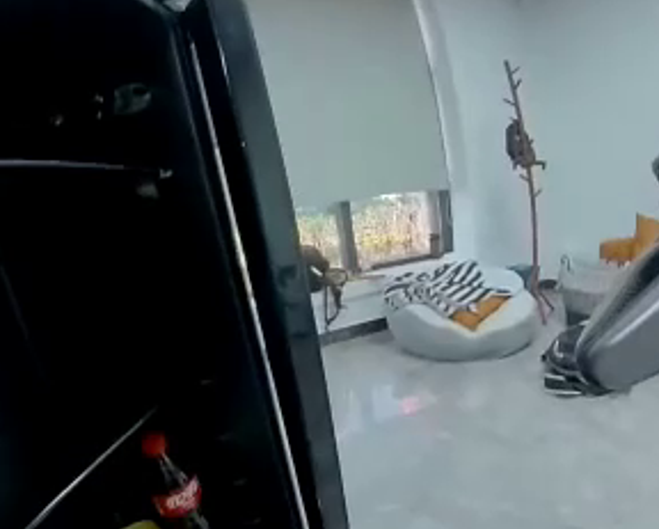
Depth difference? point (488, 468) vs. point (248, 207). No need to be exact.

~64 cm.

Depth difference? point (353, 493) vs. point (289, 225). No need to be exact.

~58 cm.

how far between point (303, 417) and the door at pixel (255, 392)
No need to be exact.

~6 cm.

